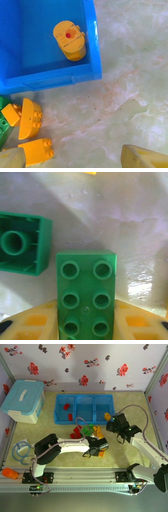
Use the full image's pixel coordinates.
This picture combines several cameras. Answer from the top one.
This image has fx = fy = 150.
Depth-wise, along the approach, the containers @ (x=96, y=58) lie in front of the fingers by 0.117m.
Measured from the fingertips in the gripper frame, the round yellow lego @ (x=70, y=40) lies 0.002m left, 0.048m up and 0.185m forward.
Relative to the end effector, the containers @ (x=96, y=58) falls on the right.
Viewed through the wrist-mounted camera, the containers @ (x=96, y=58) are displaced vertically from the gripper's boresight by 0.033m up.
